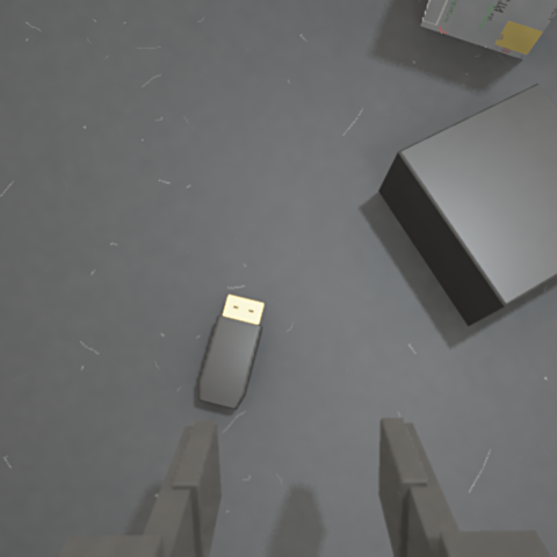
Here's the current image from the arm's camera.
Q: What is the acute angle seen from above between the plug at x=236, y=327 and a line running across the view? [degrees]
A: 76°
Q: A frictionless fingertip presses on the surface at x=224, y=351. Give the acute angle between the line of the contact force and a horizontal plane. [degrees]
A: 90°
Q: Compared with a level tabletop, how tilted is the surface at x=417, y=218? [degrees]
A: 90°
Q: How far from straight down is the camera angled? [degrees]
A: 18°
